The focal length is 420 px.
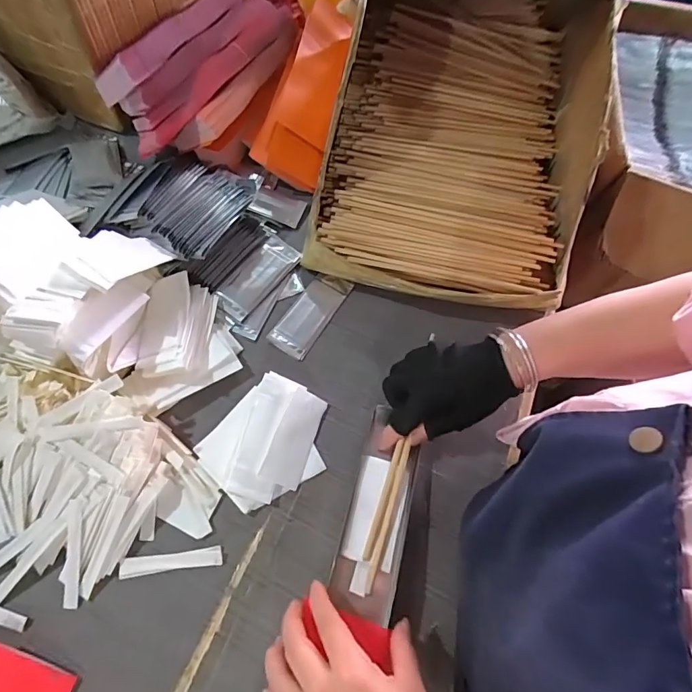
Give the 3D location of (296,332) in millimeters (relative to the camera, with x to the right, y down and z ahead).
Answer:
(-61, -17, 496)

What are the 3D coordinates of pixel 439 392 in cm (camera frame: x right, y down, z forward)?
(8.9, 4.4, 42.7)

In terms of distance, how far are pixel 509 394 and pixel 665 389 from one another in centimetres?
14.6

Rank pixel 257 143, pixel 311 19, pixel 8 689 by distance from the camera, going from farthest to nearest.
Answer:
1. pixel 311 19
2. pixel 257 143
3. pixel 8 689

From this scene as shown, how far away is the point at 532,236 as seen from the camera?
513 mm

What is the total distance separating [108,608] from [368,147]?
22.09 inches

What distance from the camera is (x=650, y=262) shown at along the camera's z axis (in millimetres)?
614

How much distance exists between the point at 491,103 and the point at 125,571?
693 mm

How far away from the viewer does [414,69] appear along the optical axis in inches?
21.90

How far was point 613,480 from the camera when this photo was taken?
0.26m

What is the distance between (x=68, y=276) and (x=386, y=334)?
1.107ft

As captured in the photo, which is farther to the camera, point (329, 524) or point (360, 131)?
point (360, 131)

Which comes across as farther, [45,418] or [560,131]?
[560,131]

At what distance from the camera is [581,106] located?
0.52m

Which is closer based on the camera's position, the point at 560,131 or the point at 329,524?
the point at 329,524

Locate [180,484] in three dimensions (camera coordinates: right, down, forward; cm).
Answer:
(-16.4, 13.4, 41.4)

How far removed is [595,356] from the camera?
0.40 meters

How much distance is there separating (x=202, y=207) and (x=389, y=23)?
14.67 inches

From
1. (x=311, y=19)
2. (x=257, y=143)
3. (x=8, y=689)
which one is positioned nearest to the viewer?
(x=8, y=689)

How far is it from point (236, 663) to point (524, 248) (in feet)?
1.65

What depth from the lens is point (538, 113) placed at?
0.58 metres

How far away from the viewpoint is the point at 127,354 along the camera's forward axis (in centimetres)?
42.5

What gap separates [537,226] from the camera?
52.4cm
